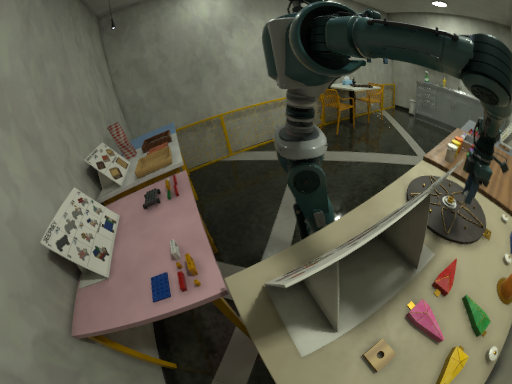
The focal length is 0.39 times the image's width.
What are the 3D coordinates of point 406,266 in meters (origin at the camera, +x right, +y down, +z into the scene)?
(0.367, 0.182, 0.358)

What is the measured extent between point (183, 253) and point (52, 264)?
0.577 m

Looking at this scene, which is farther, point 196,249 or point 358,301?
point 196,249

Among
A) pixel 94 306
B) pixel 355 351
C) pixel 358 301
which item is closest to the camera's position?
pixel 355 351

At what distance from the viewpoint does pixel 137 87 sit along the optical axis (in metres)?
2.031

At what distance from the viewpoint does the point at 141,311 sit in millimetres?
445

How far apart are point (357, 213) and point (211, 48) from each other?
277.9 centimetres

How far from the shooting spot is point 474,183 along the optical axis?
11.45 inches

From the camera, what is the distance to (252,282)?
43.4cm

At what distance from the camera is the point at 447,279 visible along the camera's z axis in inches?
10.49

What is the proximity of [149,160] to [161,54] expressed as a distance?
178.8 centimetres

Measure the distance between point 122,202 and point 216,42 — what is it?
2448 mm

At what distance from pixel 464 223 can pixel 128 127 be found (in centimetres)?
321.0

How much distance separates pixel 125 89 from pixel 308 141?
262.7 centimetres

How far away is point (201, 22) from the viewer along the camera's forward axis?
191.3 centimetres

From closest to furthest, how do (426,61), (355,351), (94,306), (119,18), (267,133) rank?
(426,61), (355,351), (94,306), (119,18), (267,133)

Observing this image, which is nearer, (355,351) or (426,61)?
(426,61)

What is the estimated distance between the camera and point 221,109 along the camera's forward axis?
2699mm

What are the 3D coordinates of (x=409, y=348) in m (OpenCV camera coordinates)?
(0.300, 0.306, 0.212)

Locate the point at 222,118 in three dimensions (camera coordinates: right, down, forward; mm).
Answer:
(-481, -1056, 2673)

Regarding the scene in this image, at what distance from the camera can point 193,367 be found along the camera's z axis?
0.796 meters

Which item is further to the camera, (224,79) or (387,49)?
(224,79)

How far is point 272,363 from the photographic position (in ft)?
0.892
